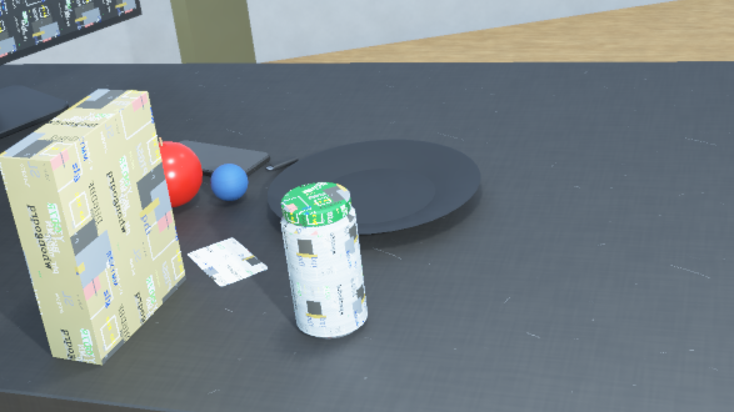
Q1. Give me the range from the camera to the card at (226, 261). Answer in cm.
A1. 113.3 cm.

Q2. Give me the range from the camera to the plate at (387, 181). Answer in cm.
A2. 125.5 cm.

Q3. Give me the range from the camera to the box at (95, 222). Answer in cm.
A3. 95.7 cm.

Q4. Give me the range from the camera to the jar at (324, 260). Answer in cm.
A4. 94.5 cm.

